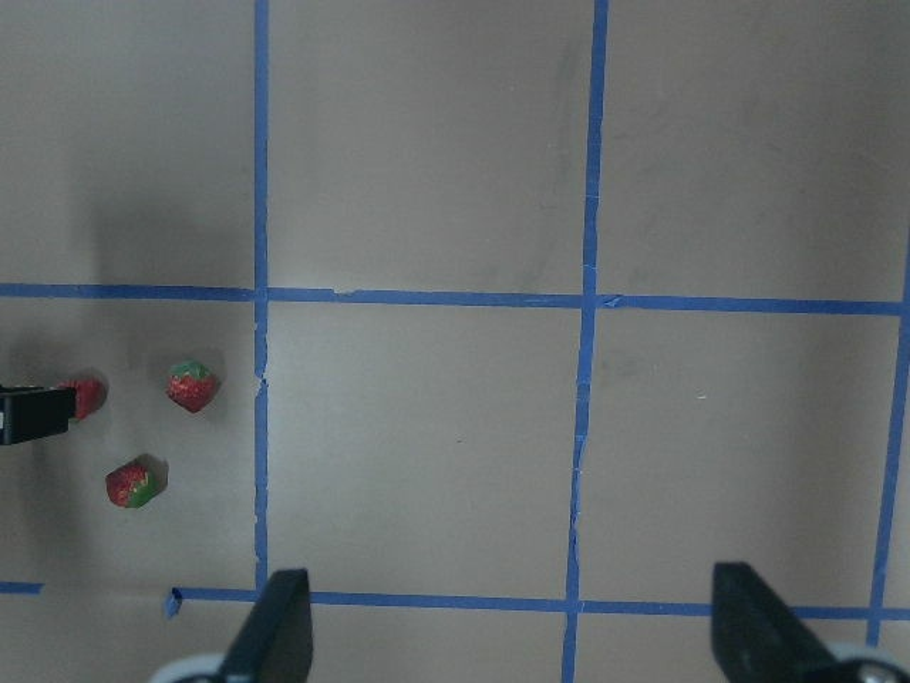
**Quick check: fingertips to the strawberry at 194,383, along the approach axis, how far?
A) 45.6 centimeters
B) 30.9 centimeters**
B)

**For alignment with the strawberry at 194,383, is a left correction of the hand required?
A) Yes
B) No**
A)

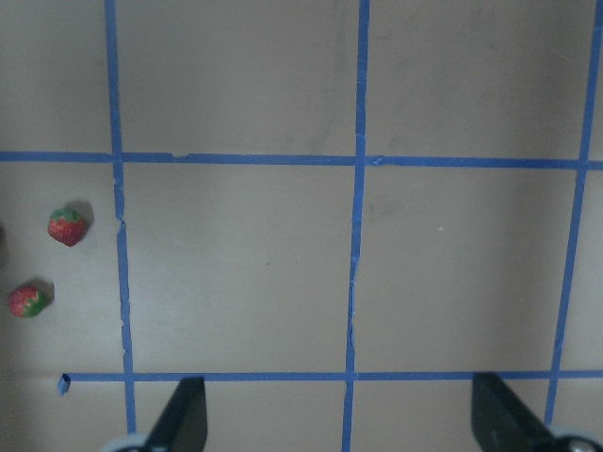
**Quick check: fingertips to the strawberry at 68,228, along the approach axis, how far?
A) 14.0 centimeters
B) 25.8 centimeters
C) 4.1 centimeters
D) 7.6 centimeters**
B)

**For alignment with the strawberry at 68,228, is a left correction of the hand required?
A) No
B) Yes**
B)

